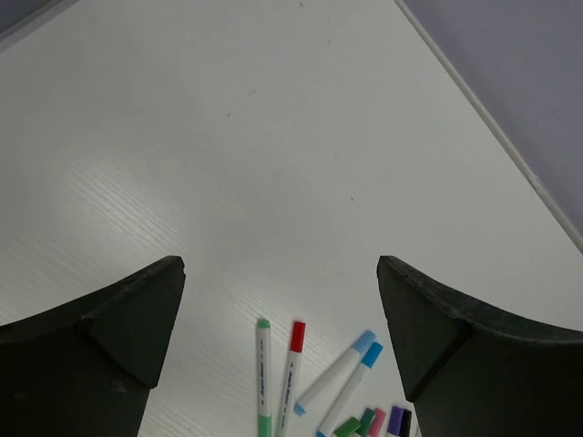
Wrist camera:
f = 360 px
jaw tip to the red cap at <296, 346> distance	10 in.
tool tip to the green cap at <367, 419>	13 in.
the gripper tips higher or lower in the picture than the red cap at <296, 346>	Higher.
